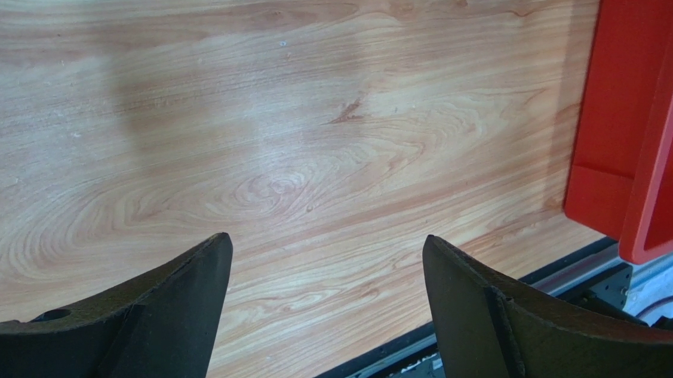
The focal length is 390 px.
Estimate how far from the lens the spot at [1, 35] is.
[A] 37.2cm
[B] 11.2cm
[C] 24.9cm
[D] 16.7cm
D
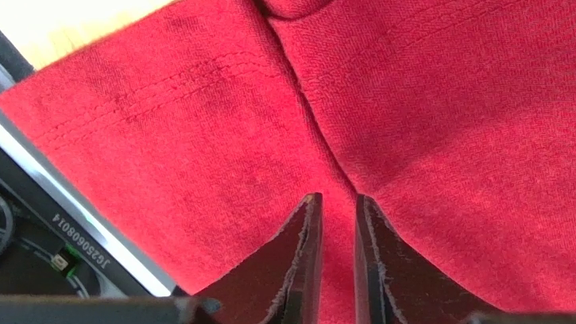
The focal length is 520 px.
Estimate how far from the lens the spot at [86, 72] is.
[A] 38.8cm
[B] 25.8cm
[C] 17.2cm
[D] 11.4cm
C
